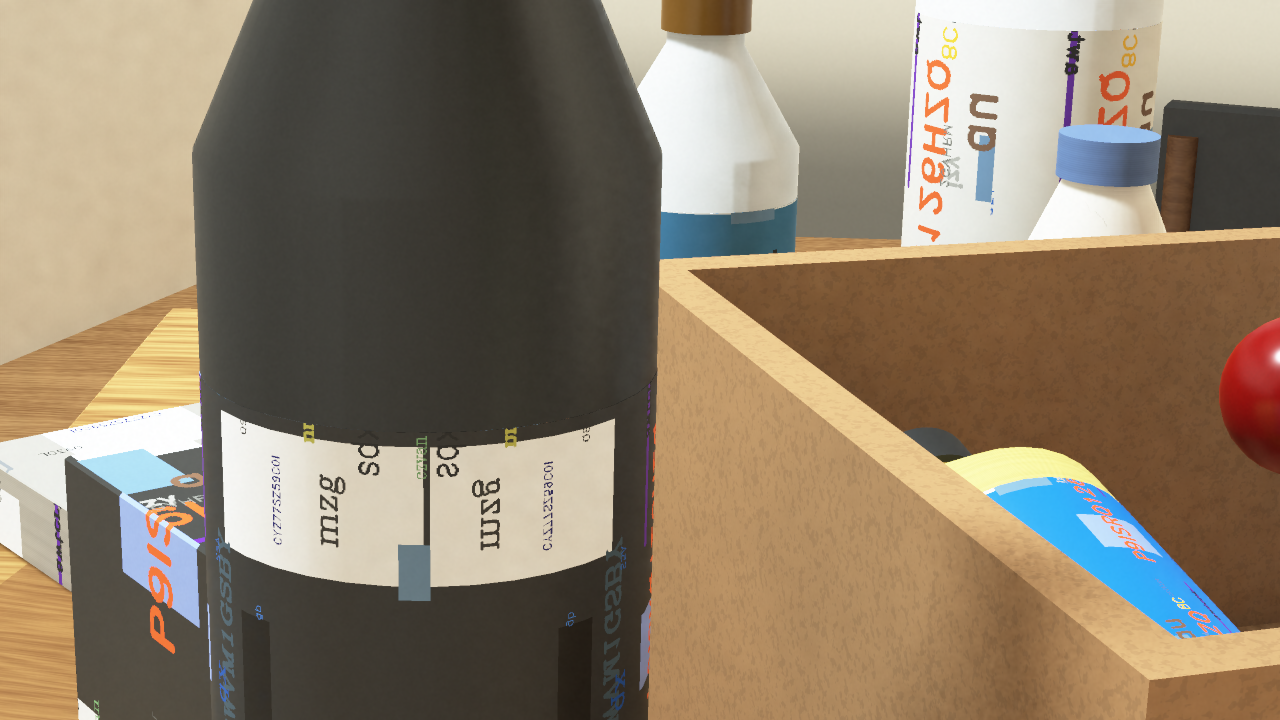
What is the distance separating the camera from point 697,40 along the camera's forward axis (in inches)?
27.66

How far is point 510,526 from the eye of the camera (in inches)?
13.08

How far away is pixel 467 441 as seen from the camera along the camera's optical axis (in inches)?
12.84

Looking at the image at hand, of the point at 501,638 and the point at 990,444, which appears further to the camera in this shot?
the point at 990,444

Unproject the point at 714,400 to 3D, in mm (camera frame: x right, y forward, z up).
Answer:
(17, 495, -9)

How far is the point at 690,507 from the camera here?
51.7cm

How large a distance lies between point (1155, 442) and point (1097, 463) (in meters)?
0.02

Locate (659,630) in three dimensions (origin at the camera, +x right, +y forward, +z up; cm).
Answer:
(0.5, 54.8, -6.9)

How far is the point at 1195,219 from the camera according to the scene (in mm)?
2003

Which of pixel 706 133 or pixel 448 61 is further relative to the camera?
pixel 706 133

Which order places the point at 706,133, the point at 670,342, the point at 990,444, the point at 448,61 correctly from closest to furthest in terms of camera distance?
the point at 448,61, the point at 670,342, the point at 990,444, the point at 706,133

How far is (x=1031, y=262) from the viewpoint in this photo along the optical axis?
1.889 feet

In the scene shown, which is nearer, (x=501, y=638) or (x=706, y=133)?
(x=501, y=638)

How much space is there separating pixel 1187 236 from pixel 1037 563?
26.0cm

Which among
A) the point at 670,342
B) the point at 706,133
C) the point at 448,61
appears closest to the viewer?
the point at 448,61

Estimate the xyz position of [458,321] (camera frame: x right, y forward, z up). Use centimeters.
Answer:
(-2.7, 32.0, 0.6)

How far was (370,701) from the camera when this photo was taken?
33.8 cm

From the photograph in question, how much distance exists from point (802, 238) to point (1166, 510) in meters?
4.54

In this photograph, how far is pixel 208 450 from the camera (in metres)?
0.35

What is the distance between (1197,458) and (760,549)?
19.1 cm

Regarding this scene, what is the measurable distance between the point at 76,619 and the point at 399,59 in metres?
0.22

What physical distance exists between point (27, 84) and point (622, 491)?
12.564ft

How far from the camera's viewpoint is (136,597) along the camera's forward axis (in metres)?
0.45
